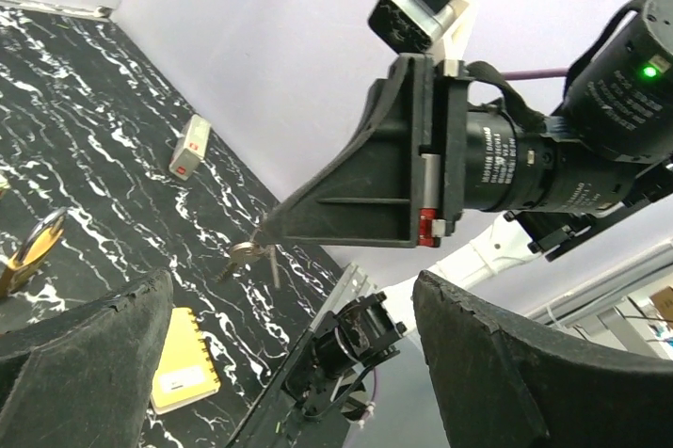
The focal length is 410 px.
(1) Is the horizontal gap from the padlock at (24, 264) to the left edge bigger than half the image width?
Solution: No.
(2) To help someone find the padlock at (24, 264), should I tell them to look right of the yellow spiral notebook at (186, 378) in the image?
Solution: No.
(3) Rejecting the object shown higher in the frame, which of the padlock at (24, 264) or the yellow spiral notebook at (186, 378) would be chosen?
Solution: The yellow spiral notebook.
(4) A hand reaching in from which edge of the photo is more likely to knock the yellow spiral notebook at (186, 378), left or right?
Solution: Left.
